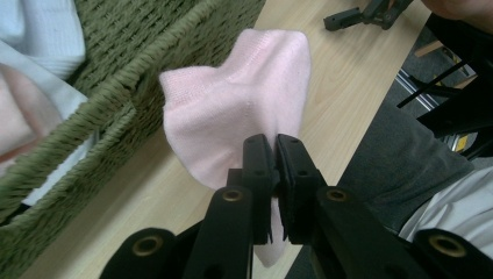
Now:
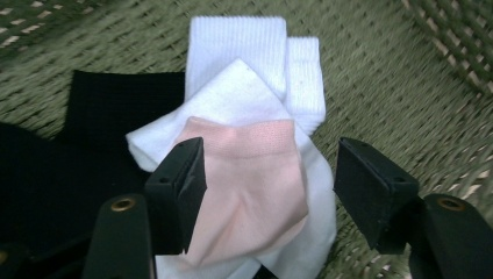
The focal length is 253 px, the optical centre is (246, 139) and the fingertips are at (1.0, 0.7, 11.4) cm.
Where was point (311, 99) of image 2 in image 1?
[69, 45]
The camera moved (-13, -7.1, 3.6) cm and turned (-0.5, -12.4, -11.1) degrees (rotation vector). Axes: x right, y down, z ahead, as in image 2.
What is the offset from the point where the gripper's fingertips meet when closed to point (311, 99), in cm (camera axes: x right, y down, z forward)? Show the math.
Match in image 1: (69, 45)
Lens distortion: small
Without the rotation = (69, 45) rotated by (0.5, 12.4, 11.1) degrees = (158, 29)
Shift in x = 158 - 311 = -153 px
Pixels from centre = 158 - 246 = -88 px
Depth = (focal length * move right - pixels from centre * move ahead) / shift = (253 * (-13) - (-88) * 3.6) / (-153) = (-3289 - (-316.8)) / (-153) = -2972.2 / (-153) = 19.4 cm
Right of the camera = (x - centre x) * depth / focal length = (311 - 246) * 19.4 / 253 = 5.0 cm
Down from the camera = (y - centre y) * depth / focal length = (99 - 139) * 19.4 / 253 = -3.1 cm
Offset = (right, down, depth) - fingertips = (5.0, -3.1, 19.4) - (1.0, 0.7, 11.4) = (4.0, -3.8, 8.0) cm
Between the fingers? no
